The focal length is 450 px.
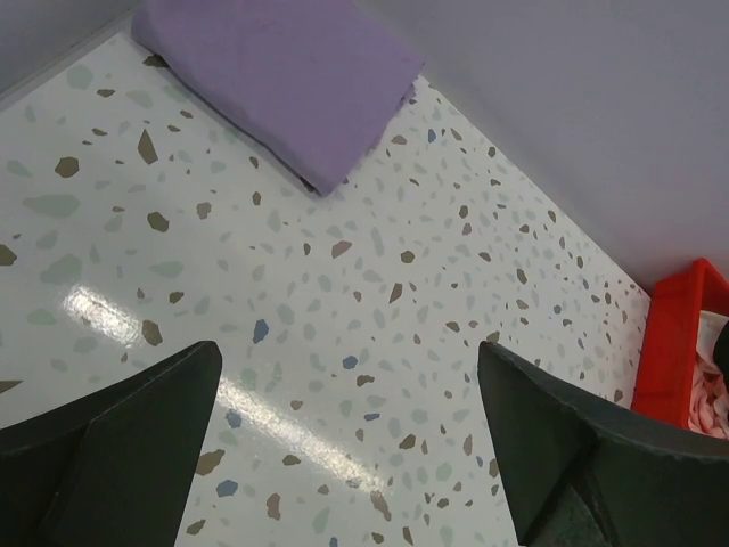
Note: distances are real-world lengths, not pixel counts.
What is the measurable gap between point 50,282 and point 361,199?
0.28 metres

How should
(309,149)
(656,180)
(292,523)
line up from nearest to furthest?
(292,523), (309,149), (656,180)

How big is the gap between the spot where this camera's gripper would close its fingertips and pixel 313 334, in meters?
0.26

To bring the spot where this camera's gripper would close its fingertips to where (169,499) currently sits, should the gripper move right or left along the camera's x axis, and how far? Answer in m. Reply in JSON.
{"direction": "left", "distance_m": 0.042}

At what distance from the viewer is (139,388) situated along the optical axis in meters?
0.10

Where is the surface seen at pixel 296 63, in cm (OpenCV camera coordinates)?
(-7.5, -21.4, 44.2)

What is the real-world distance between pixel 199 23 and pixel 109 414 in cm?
42.6

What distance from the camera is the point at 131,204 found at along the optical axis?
1.167 feet

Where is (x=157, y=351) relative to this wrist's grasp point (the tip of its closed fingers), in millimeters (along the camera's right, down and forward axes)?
(-155, 32, 188)

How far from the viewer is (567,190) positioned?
64.7 centimetres

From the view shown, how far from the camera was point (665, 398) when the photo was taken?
55.9cm

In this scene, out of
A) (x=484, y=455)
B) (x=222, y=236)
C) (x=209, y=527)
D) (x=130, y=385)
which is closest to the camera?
(x=130, y=385)

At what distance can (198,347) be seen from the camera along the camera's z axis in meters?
0.13

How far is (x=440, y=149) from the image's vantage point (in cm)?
55.1

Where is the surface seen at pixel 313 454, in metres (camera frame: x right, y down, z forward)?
(-0.049, 0.149, 0.374)

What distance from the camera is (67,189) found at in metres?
0.34

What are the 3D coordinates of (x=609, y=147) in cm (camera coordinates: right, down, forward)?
(31.2, -17.0, 57.7)

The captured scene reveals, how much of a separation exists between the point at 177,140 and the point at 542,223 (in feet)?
1.53

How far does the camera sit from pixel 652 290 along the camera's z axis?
0.70 meters

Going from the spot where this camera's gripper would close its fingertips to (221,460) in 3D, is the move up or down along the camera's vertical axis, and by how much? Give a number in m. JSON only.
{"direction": "down", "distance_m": 0.116}

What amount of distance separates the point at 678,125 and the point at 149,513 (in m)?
0.64

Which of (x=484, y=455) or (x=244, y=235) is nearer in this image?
(x=244, y=235)

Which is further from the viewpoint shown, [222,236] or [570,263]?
[570,263]

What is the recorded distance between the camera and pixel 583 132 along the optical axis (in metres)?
0.57

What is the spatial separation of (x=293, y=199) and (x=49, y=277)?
0.680 ft

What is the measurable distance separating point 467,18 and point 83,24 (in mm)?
401

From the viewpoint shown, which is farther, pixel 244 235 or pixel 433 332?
pixel 433 332
